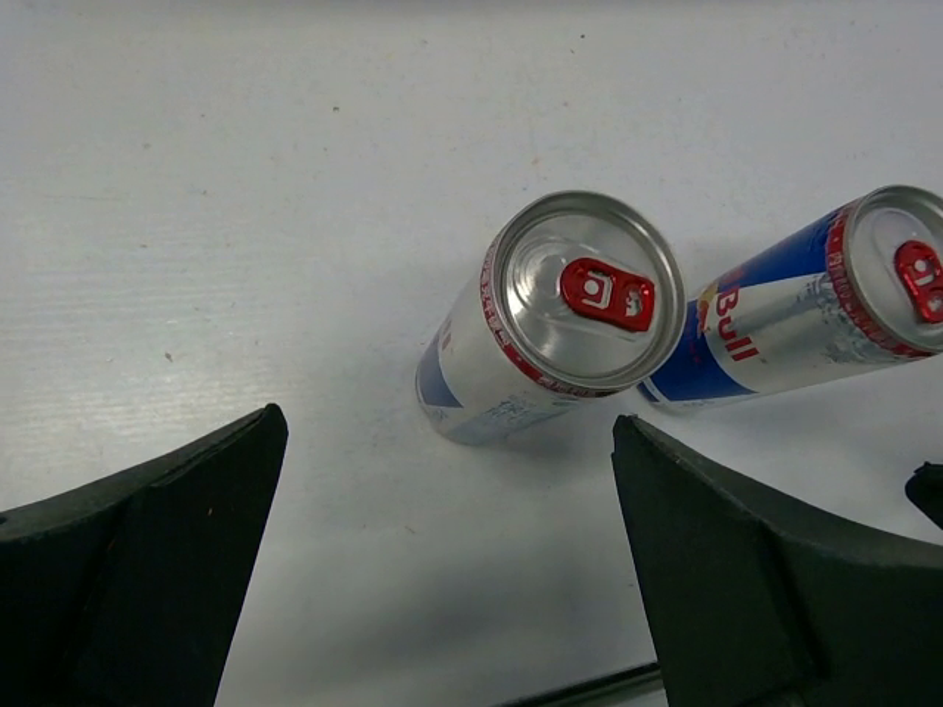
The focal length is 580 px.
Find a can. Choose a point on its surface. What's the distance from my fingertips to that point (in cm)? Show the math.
Where the fingertips would meet: pixel (446, 426), depth ≈ 14.9 cm
Can: pixel (568, 315), depth ≈ 13.5 cm
Ahead = object depth − fingertip depth = 13.5 − 14.9 = -1.4 cm
Right of the fingertips ≈ 2.9 cm
Down from the fingertips ≈ -2.7 cm
Distance = √(ahead² + right² + down²) = √((-1.4)² + 2.9² + (-2.7)²) = 4.2 cm
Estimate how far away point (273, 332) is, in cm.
24.8
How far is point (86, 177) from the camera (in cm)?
24.5
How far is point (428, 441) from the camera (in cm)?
25.2
